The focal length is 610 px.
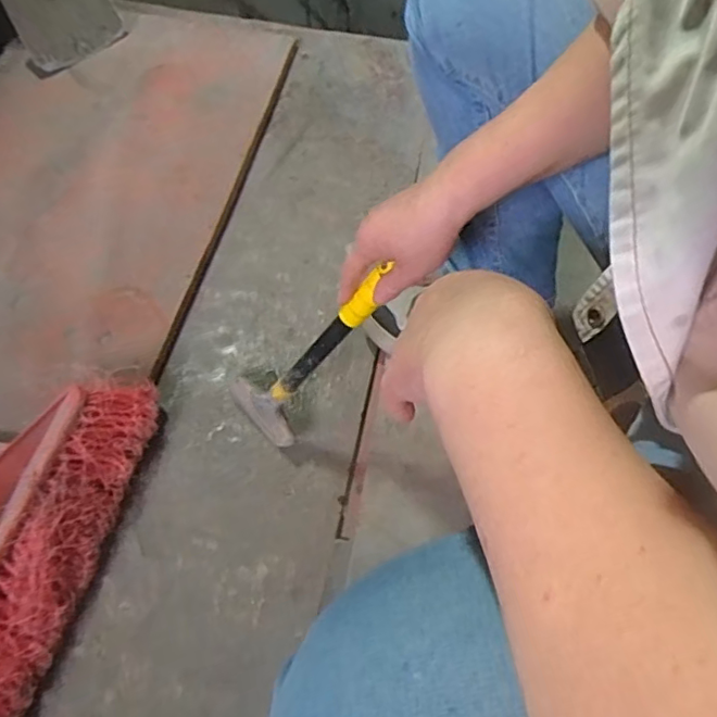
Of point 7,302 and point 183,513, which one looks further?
point 7,302

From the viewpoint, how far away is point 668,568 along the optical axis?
0.161 m

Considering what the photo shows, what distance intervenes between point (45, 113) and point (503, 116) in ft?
2.521

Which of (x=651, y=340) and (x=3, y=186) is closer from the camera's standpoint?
(x=651, y=340)

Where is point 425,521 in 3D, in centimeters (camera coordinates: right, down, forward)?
(6.8, 16.8, 62.0)

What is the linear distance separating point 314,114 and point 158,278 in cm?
38.2

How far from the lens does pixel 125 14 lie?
0.977m

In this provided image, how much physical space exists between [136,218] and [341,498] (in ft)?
1.532

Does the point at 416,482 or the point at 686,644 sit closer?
the point at 686,644

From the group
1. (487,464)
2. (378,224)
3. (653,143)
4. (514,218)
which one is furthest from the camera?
(514,218)

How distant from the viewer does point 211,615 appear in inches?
23.37

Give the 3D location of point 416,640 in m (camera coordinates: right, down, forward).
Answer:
(0.020, 0.096, 0.207)

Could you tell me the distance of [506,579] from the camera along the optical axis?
0.613ft

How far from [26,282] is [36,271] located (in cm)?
2.0

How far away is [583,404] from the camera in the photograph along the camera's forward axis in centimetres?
19.8

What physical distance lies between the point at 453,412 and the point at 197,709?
1.612ft

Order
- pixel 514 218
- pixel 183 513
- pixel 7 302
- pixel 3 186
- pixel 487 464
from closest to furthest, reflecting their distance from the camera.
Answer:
1. pixel 487 464
2. pixel 514 218
3. pixel 183 513
4. pixel 7 302
5. pixel 3 186

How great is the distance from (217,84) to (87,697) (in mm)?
833

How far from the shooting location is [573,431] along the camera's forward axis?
7.57 inches

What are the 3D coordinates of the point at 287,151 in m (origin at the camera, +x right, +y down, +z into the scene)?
(-0.107, -0.310, 0.907)

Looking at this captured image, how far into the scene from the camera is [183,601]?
59.9cm

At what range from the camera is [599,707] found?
154 mm

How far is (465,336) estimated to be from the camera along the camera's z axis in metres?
0.222
